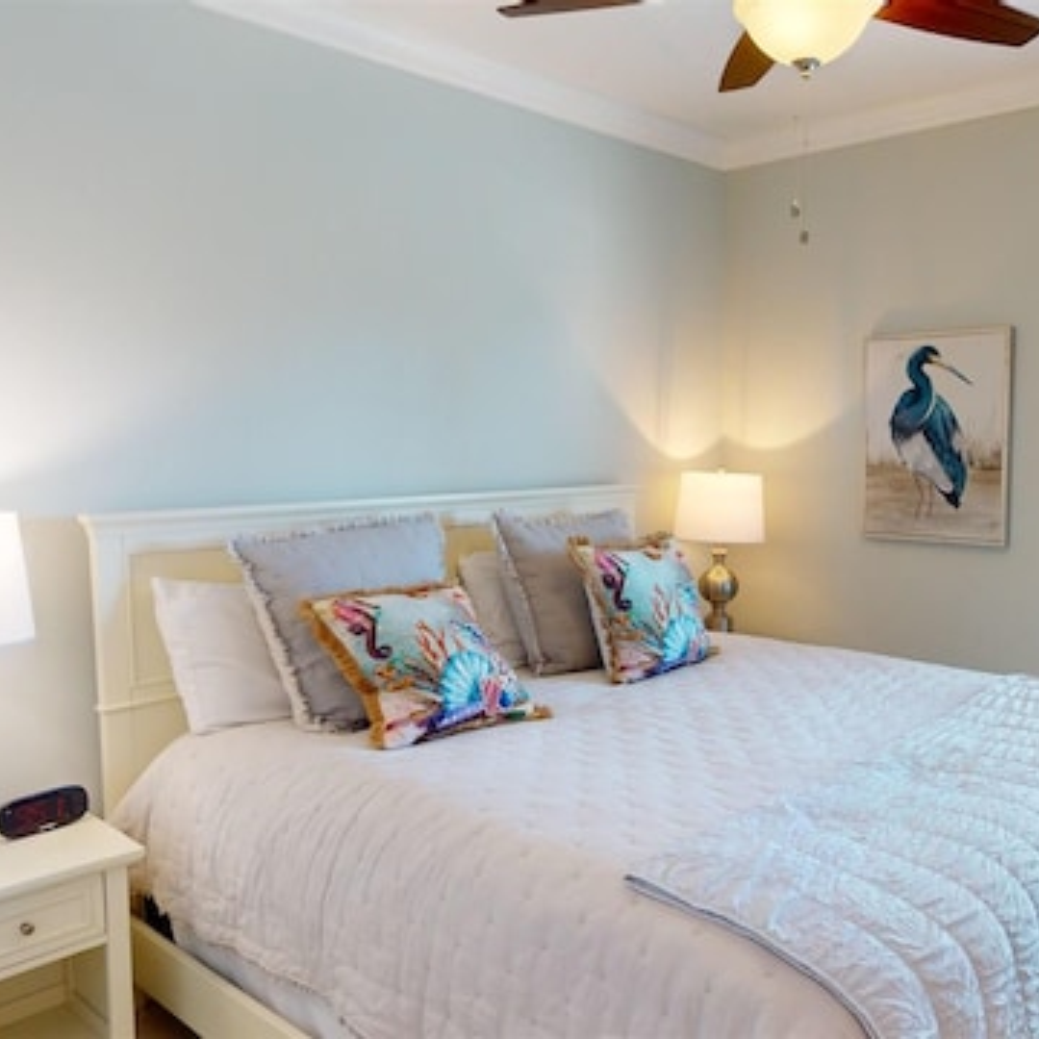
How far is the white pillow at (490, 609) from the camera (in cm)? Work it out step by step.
Edge pixels: (487, 550), (518, 668)
Physical size ~ 37.7 cm
Apparent size = sqrt((518 - 487)**2 + (668 - 550)**2) = 122 px
Focal length ~ 1010 px
Depth = focal length * physical size / apparent size = 1010 * 37.7 / 122 = 312.1 cm
